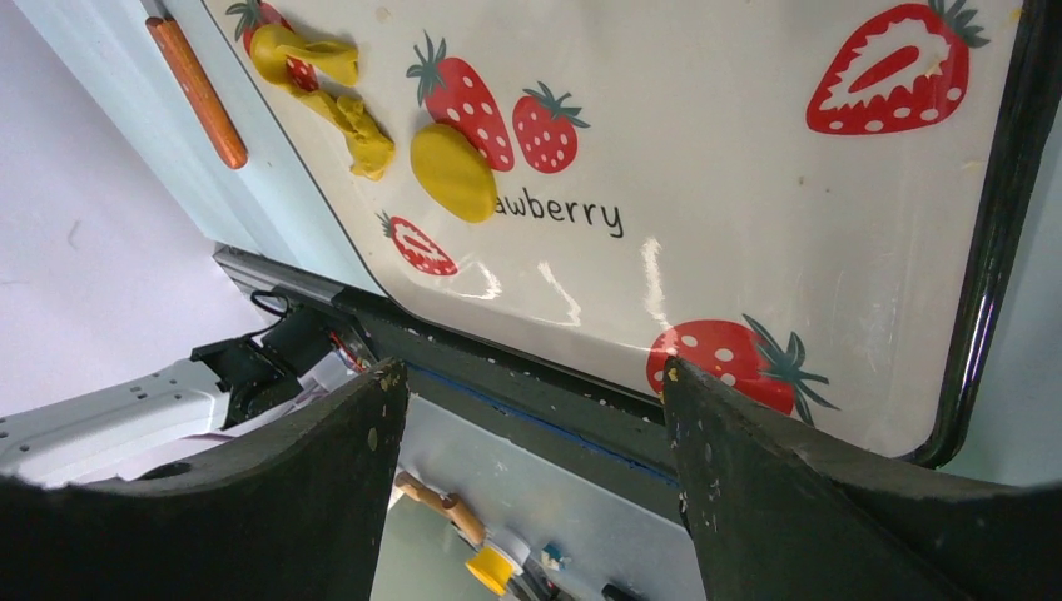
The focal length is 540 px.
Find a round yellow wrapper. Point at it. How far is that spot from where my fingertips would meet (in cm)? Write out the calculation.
Where the fingertips would meet: pixel (533, 365), depth ≈ 14.9 cm
Round yellow wrapper: pixel (453, 173), depth ≈ 26.6 cm
Forward = object depth - fingertip depth = 26.6 - 14.9 = 11.7 cm
Right of the fingertips ≈ -4.0 cm
Down from the fingertips ≈ -8.1 cm
Total distance = √(forward² + right² + down²) = √(11.7² + (-4.0)² + (-8.1)²) = 14.8 cm
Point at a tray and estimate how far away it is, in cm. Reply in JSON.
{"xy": [802, 188], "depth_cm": 16.5}
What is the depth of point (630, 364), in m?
0.291
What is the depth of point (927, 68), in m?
0.126
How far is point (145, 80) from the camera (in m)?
0.487
